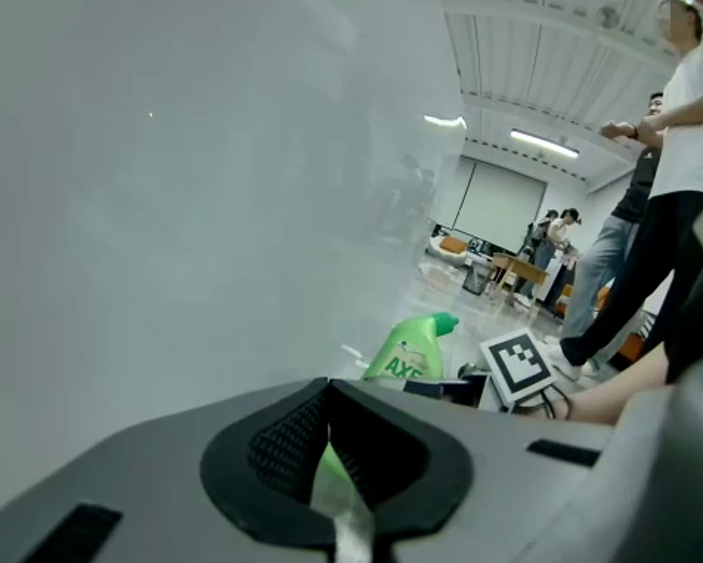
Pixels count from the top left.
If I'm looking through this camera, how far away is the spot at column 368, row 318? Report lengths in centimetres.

The depth is 41.4 centimetres.

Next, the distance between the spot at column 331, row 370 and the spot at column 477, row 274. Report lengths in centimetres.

About 204.3 centimetres, straight-line.

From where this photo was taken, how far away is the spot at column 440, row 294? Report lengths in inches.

The spot at column 440, row 294 sits about 56.6 inches away.

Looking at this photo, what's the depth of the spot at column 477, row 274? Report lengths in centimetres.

It's 200.0 centimetres away.

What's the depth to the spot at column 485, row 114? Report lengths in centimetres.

About 320.0 centimetres from the camera.

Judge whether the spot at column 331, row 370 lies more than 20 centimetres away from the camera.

Yes.

